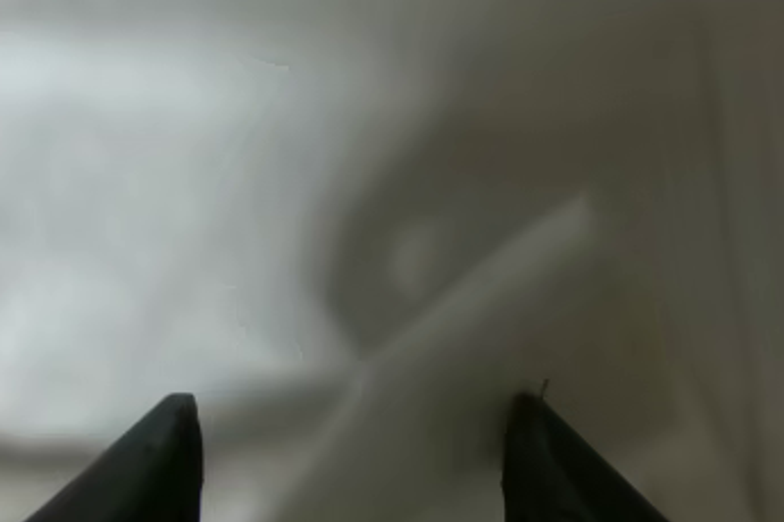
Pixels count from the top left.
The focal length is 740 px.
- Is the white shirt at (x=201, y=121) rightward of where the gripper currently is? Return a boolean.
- false
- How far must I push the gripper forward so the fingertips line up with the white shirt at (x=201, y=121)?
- 2.2 in
